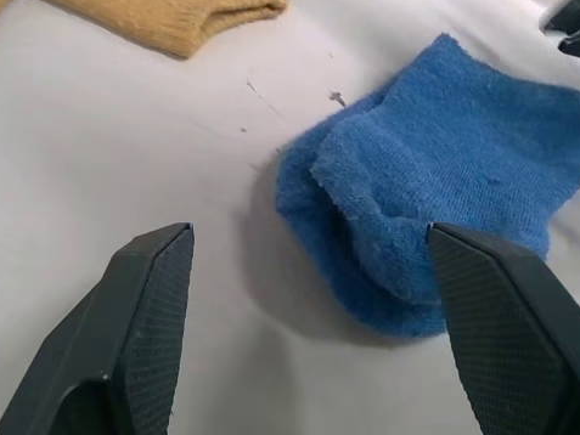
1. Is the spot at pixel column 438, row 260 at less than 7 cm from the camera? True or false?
false
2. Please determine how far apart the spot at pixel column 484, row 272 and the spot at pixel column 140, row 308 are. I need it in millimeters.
roughly 55 mm
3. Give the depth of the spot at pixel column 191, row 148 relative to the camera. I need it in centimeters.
roughly 15.5 cm
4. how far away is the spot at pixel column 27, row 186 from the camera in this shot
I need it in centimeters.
roughly 12.5 cm
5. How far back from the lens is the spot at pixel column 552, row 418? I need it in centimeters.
roughly 6.3 cm
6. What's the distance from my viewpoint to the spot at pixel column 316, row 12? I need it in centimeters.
roughly 23.4 cm
